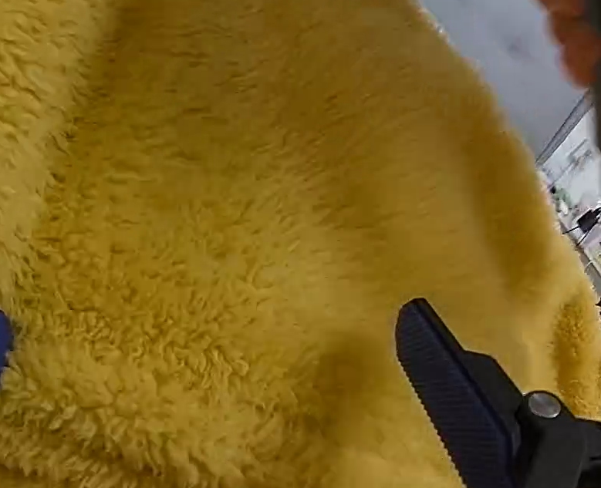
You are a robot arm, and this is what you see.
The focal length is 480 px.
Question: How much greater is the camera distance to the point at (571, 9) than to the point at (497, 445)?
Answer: Close to 7cm.

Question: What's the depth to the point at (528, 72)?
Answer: Close to 133cm.

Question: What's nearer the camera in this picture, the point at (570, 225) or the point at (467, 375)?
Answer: Should be the point at (467, 375).

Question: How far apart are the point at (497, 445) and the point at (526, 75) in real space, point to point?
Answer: Straight line: 154cm.

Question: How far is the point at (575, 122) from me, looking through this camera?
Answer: 138cm, roughly.

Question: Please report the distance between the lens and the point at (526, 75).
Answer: Its depth is about 133cm.

